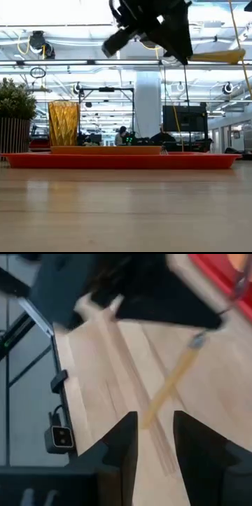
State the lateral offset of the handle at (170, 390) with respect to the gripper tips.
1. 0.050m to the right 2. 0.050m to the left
1. 0.050m to the right

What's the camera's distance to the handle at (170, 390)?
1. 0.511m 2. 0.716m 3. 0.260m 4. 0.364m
4. 0.364m

